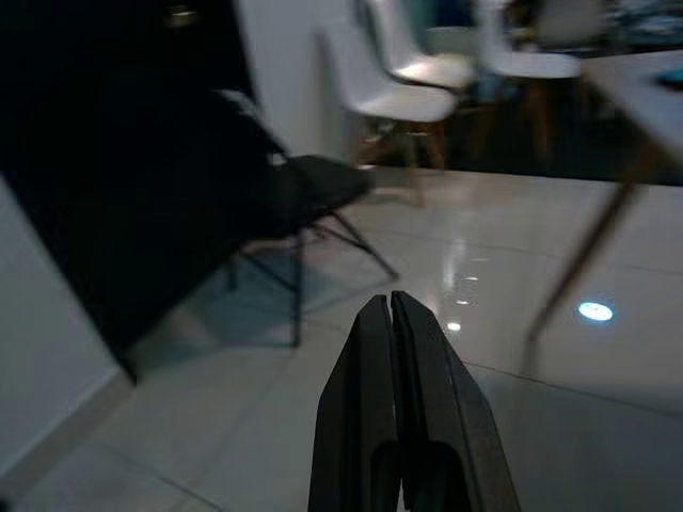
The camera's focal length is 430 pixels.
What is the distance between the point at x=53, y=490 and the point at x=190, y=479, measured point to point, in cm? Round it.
29 cm
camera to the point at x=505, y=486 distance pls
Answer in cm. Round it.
7 cm
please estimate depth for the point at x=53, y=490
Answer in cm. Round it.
93 cm
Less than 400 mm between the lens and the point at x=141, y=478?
no
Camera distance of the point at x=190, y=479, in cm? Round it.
91 cm
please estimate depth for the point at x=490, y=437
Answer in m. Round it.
0.07 m
